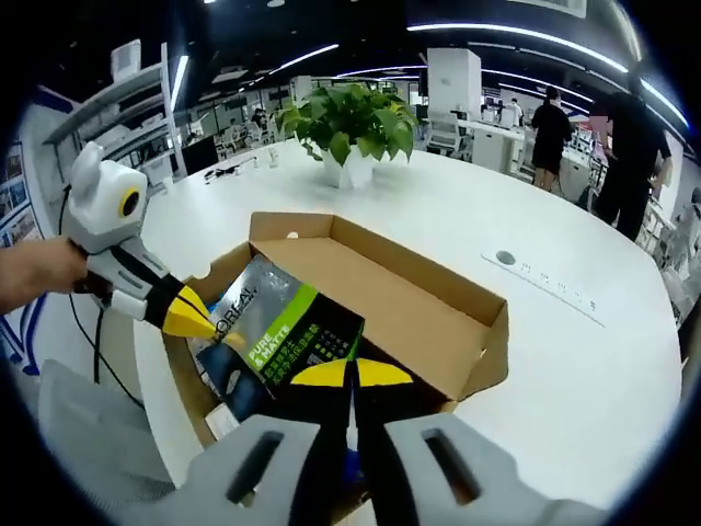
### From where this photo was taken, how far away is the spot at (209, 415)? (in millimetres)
134 millimetres.

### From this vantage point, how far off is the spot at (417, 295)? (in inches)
Looks like 10.8 inches.

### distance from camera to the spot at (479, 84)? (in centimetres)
The depth is 362.4 centimetres.

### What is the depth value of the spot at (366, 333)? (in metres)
Its depth is about 0.175 metres.

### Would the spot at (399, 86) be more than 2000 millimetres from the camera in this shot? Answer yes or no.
yes

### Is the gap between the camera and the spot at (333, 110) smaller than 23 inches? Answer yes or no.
yes

